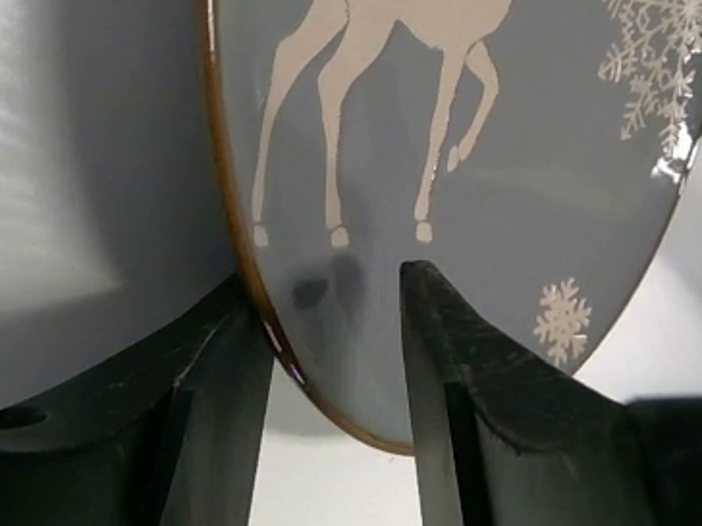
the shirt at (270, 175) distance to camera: Not in view
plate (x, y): (469, 6)
